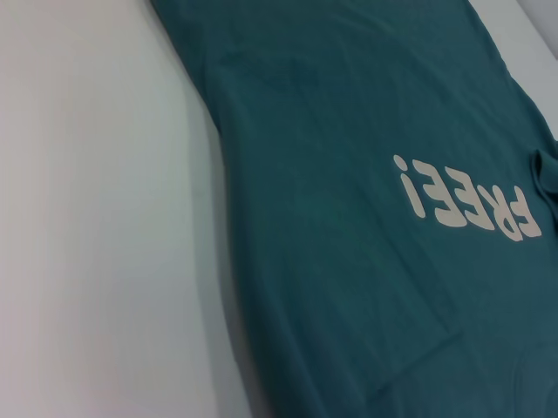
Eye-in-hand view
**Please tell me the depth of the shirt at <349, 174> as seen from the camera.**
~313 mm

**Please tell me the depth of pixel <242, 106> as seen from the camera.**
~284 mm

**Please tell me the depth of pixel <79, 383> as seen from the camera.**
~164 mm

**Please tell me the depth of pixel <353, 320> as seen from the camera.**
~243 mm

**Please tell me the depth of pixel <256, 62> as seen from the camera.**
~319 mm

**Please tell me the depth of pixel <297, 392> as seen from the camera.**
~204 mm

